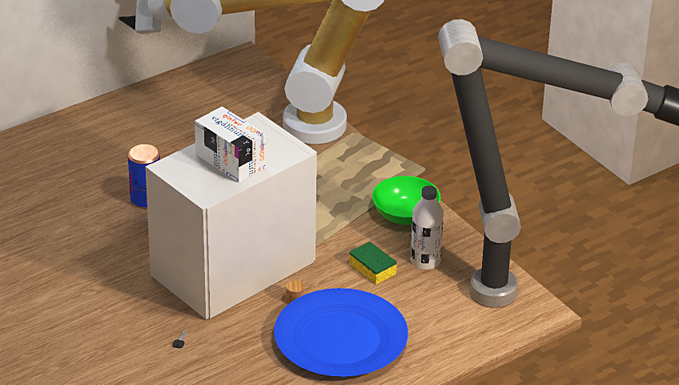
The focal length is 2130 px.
Prompt: What's the depth to the sponge at (372,262), in metres?
Response: 4.2 m, roughly.

Prompt: Calculate the distance from the point at (403,188) to the sponge at (372,262). (in metres)
Response: That's roughly 0.3 m.

Prompt: What is the true 3D distance from the bottle at (427,230) to the can at (138,172), in metres?
Response: Best guess: 0.6 m.

Prompt: I'd like to know the distance between the point at (158,304) and the bowl at (399,197). (in metres)
Response: About 0.6 m apart.

